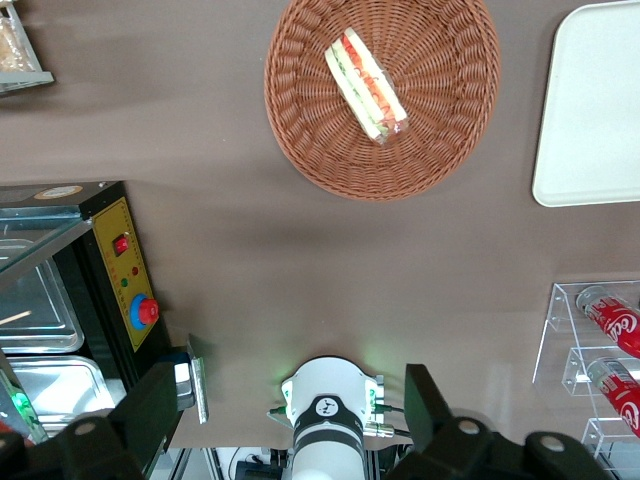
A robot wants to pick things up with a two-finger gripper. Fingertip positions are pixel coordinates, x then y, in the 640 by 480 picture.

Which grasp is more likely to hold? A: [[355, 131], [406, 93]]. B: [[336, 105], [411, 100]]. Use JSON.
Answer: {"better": "A", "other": "slips"}

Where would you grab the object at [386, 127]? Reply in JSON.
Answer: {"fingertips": [[345, 128], [404, 76]]}

